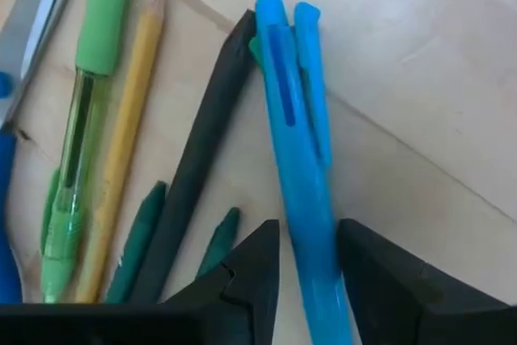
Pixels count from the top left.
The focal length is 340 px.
### Which way, rightward or leftward in the camera's view, must the green pen at [80, 163] be slid to knock into the blue pen at [300, 141]?
rightward

### If the blue pen at [300, 141] rolls and bumps the yellow pencil at [127, 141], does the yellow pencil at [127, 141] get pushed left or right as the camera sees it?
left

### Would light from a torch held at the green pen at [80, 163] have to travel right or left across the picture to reach the dark pen at [200, 150]?
right

### The yellow pencil at [127, 141] sits toward which compass direction, west or east, if this photo was taken with the camera level and looking north?
west

